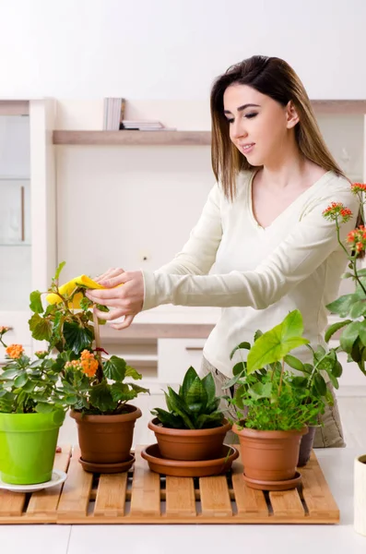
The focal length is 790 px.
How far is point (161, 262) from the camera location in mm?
4871

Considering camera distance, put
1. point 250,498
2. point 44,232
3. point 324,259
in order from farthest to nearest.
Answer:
1. point 44,232
2. point 324,259
3. point 250,498

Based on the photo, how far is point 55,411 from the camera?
130cm

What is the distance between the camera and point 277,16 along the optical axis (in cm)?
482

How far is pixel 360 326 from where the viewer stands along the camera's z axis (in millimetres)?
1237

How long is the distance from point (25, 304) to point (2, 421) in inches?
136

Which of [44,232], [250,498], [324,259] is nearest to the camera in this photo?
[250,498]

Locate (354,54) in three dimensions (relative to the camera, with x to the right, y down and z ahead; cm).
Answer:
(104, -134, 480)

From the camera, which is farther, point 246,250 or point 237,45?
point 237,45

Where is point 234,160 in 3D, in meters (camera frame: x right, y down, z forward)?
(0.13, -0.30, 2.03)

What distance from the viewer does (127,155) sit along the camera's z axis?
189 inches

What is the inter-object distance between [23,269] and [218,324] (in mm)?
2883

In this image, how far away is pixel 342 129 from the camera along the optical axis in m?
4.60

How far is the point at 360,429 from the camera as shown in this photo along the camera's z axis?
12.7 feet

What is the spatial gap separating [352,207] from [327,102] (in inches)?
111

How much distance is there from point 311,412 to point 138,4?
4.02m

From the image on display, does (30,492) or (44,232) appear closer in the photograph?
(30,492)

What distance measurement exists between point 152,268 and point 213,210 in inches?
111

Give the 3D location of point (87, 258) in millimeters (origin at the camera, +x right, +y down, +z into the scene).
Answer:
(-592, -117, 4895)

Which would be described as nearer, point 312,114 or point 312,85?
point 312,114

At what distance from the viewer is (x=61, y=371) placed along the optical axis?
1.38 meters

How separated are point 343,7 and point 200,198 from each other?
1.44 m

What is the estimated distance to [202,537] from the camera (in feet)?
3.87
